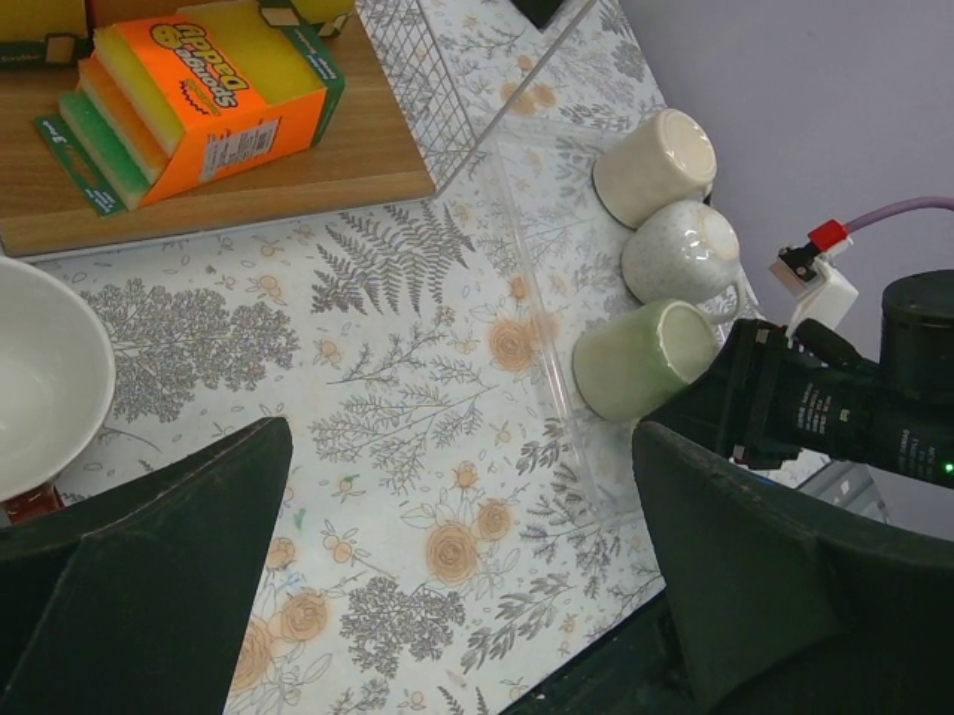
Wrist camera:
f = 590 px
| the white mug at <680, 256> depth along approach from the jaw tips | 0.317 metres |
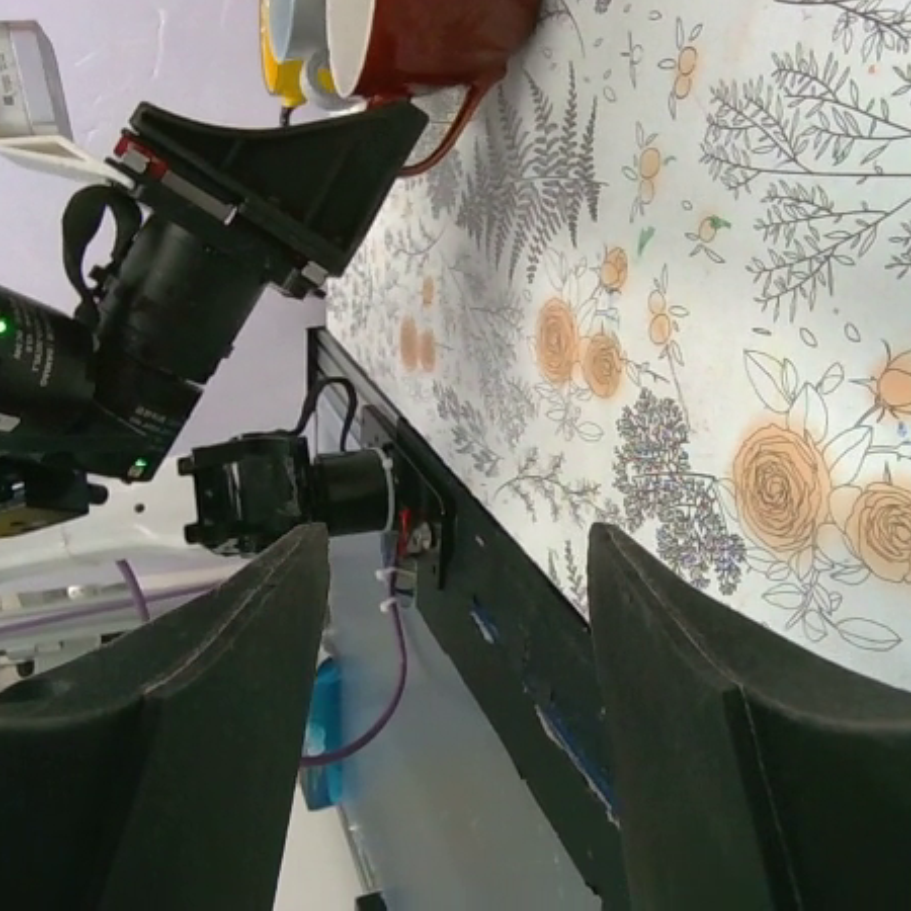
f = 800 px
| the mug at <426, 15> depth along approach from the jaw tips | 0.263 metres |
